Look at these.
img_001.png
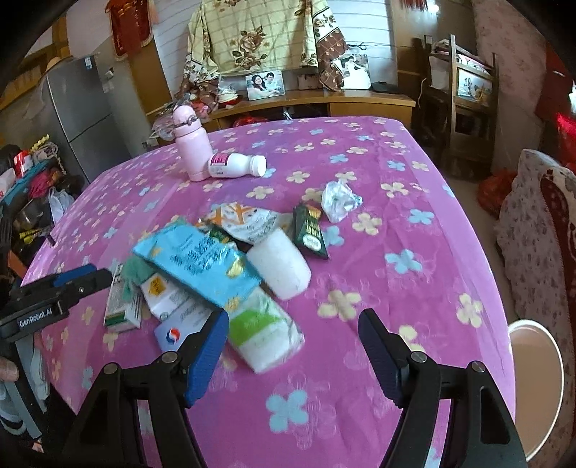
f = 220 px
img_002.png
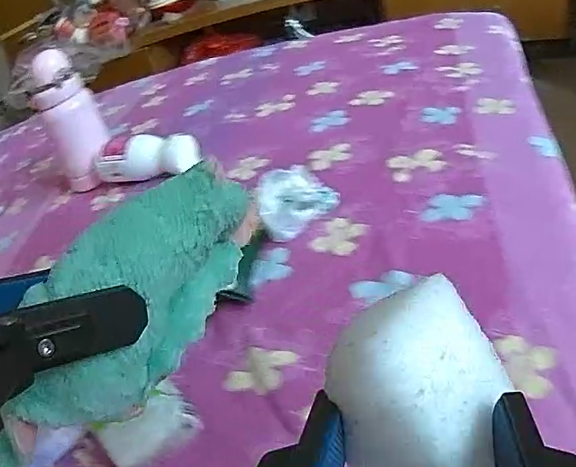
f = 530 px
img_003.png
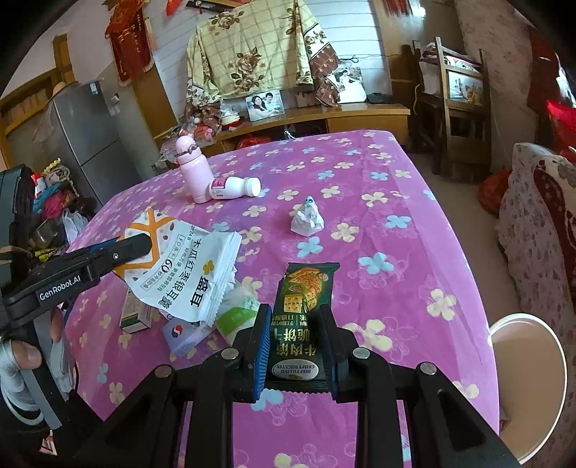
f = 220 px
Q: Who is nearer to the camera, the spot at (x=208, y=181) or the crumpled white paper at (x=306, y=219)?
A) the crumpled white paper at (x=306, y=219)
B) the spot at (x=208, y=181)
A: A
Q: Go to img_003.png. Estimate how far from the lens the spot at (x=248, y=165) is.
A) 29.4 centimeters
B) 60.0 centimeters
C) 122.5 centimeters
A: B
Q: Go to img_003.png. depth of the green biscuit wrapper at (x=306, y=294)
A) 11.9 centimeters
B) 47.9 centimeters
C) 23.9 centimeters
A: A
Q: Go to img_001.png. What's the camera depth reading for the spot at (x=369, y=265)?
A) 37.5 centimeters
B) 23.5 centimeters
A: B
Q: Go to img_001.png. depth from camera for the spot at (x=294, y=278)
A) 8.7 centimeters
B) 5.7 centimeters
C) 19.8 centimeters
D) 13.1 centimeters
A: C
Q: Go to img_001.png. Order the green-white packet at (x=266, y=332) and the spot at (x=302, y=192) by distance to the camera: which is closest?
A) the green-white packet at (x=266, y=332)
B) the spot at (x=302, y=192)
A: A
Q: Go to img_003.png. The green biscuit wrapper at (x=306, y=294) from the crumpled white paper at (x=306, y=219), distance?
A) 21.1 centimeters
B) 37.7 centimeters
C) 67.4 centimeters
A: A
